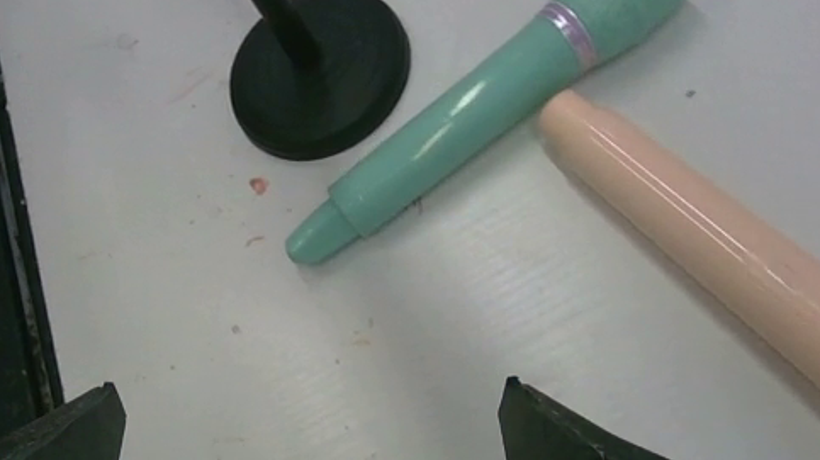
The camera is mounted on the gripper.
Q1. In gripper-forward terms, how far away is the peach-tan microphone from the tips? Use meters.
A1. ~0.073 m

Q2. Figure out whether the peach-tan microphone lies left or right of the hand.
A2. right

